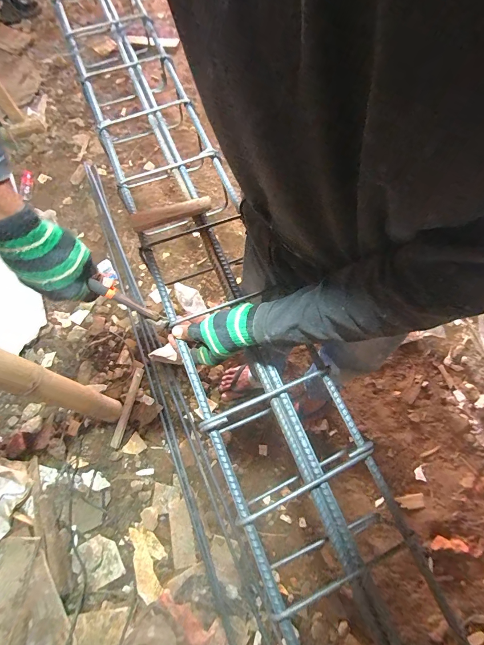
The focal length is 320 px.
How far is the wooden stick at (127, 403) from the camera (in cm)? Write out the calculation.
Edge pixels: (140, 367), (113, 449)
Real size ~ 32.6 cm
Apparent size = sqrt((140 - 113)**2 + (449 - 367)**2) = 86 px
Depth = focal length * real size / apparent size = 320 * 32.6 / 86 = 121.3 cm
